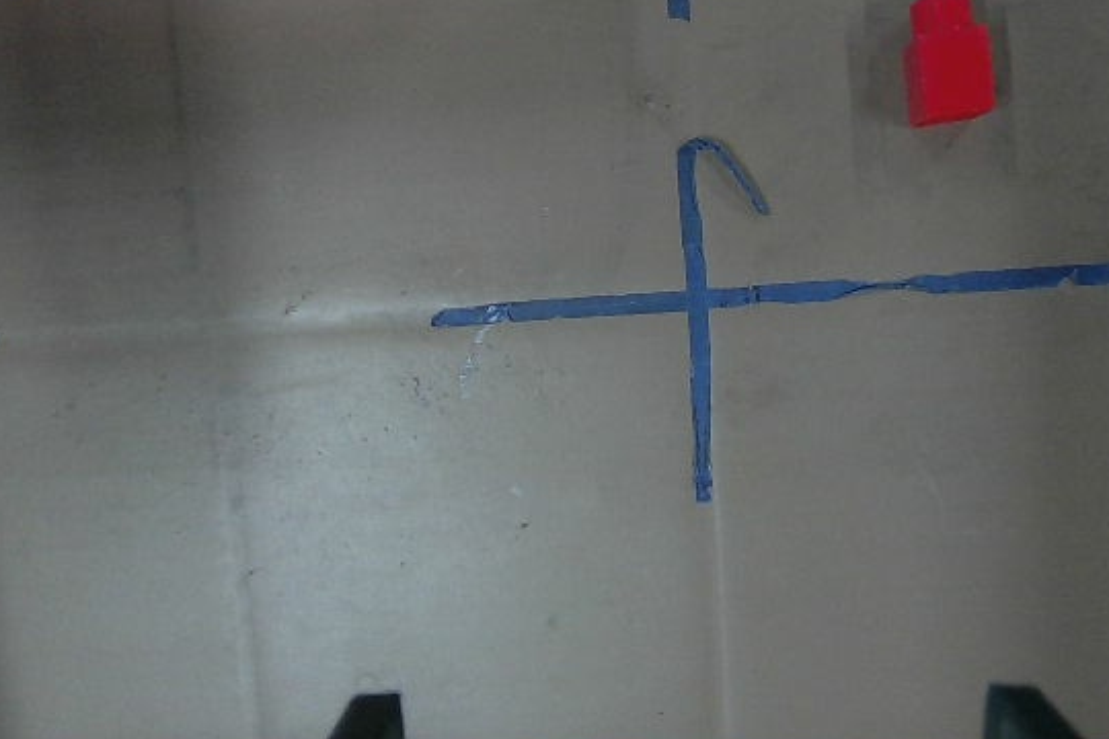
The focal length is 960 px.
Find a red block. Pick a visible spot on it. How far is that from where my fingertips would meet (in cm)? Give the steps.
Where the fingertips would meet: pixel (688, 711), depth ≈ 16.0 cm
Red block: pixel (949, 54), depth ≈ 42.4 cm
Forward = object depth - fingertip depth = 42.4 - 16.0 = 26.4 cm
Right of the fingertips ≈ 13.5 cm
Down from the fingertips ≈ -19.7 cm
Straight-line distance = sqrt(forward^2 + right^2 + down^2) = sqrt(26.4^2 + 13.5^2 + (-19.7)^2) = 35.6 cm
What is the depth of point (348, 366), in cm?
49.1
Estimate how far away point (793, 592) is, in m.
0.487
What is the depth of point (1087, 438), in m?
0.468
